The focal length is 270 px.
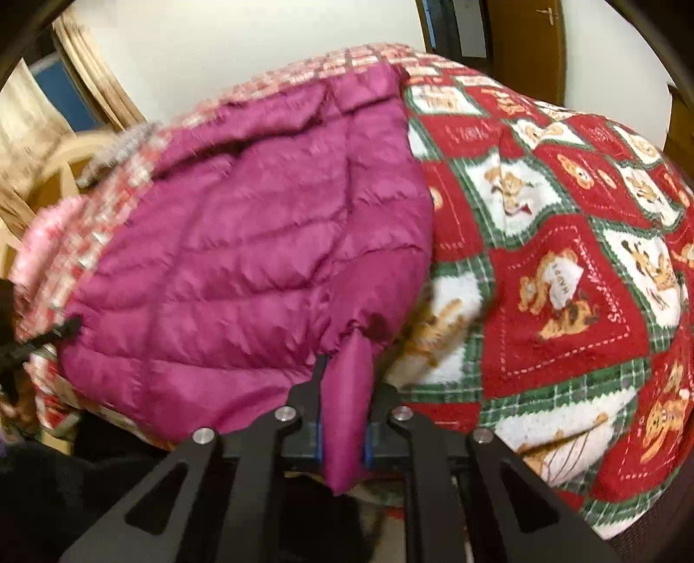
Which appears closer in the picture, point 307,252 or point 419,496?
point 419,496

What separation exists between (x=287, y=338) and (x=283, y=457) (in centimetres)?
5.5

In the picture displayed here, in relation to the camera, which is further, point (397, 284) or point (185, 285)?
point (185, 285)

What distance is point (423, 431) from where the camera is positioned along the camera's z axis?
0.07 m

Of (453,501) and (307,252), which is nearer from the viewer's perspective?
(453,501)

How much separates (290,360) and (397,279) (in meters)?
0.06

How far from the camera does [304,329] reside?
11.1 cm

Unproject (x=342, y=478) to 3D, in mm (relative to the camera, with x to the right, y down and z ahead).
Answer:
(1, 53, 66)

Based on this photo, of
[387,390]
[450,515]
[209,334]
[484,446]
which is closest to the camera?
[450,515]

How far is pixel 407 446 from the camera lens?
65 millimetres

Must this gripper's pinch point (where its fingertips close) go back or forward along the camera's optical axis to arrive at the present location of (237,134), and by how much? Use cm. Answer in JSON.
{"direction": "forward", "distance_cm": 9.2}

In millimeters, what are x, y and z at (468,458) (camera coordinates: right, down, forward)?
(36, 45, 59)

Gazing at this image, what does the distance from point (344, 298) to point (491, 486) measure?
3.10 inches

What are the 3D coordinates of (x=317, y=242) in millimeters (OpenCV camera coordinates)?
(-11, -29, 131)

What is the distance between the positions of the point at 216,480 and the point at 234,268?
0.357 feet

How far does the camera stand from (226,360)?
0.12m

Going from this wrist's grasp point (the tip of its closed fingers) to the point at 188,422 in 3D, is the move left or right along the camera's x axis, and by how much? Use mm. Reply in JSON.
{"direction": "left", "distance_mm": 75}

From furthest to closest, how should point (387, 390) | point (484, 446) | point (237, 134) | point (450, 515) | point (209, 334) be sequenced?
point (237, 134) → point (209, 334) → point (387, 390) → point (484, 446) → point (450, 515)

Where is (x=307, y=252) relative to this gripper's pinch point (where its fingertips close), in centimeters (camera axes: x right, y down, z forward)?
(-1.7, -6.0, 0.0)

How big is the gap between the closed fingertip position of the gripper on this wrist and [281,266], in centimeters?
6.1

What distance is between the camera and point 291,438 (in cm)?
6.9

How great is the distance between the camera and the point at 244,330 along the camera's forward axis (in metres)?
0.12

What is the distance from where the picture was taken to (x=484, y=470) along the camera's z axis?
5.0 centimetres

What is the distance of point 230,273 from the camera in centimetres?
13.7

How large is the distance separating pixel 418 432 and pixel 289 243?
10.7cm

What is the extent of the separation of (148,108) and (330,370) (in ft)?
7.42

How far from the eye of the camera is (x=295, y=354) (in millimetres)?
111
